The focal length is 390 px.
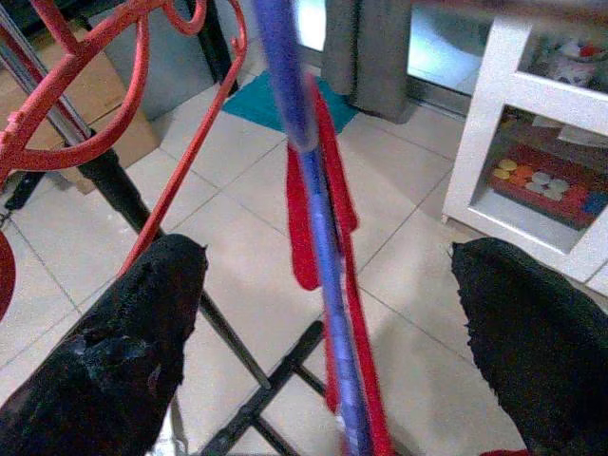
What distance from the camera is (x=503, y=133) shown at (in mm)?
776

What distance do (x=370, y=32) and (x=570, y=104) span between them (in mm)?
584

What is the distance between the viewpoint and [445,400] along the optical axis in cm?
80.4

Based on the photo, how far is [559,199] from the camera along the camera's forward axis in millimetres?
852

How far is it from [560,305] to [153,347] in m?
0.073

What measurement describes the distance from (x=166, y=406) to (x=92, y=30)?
16.1cm

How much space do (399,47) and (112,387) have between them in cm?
113.4

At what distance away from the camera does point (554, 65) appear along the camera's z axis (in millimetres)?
658

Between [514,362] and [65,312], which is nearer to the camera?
[514,362]

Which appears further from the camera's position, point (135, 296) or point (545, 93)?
point (545, 93)

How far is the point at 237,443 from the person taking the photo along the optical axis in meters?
0.797

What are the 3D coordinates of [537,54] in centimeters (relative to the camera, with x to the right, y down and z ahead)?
(39.6, -29.1, 65.3)

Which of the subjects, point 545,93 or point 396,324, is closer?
point 545,93

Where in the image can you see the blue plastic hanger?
(318, 248)

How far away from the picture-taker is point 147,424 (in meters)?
0.064

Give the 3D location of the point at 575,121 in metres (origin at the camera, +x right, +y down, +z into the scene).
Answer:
(0.453, -0.174, 0.641)

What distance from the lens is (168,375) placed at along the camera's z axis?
71mm

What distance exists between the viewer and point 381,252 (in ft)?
3.371
